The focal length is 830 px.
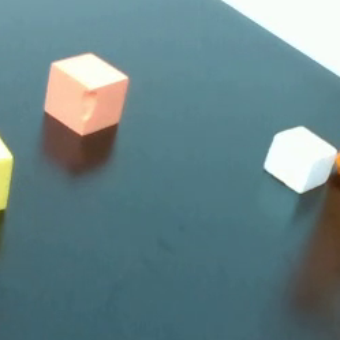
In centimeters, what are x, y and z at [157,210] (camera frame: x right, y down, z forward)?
(-0.7, 2.5, 50.8)

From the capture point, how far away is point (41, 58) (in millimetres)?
631

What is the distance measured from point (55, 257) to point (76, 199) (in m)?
0.055

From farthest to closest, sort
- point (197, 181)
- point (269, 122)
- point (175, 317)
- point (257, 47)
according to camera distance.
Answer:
point (257, 47)
point (269, 122)
point (197, 181)
point (175, 317)

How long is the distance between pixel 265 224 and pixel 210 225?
0.128 ft

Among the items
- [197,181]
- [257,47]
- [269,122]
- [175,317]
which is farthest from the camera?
[257,47]

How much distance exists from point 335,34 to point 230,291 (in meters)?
0.376

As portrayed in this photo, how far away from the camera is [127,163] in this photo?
0.543m

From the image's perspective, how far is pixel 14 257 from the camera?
0.443 metres

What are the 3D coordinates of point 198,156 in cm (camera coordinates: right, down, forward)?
(2.0, -0.9, 57.2)

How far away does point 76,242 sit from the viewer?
1.528ft

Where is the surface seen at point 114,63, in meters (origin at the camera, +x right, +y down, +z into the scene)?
(-0.043, -0.083, 0.654)

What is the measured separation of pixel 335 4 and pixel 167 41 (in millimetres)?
164

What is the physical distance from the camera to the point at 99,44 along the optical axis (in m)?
0.672

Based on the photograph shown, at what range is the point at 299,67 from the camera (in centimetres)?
74.1

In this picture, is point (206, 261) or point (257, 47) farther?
point (257, 47)

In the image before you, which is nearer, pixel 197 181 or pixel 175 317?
pixel 175 317

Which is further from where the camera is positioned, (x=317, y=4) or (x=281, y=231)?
(x=317, y=4)

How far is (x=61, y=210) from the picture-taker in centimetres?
48.5

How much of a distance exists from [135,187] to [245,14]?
1.178 ft

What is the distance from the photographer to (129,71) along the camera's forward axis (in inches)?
25.55

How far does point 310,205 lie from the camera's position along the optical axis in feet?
1.826

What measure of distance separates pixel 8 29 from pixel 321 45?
289 millimetres
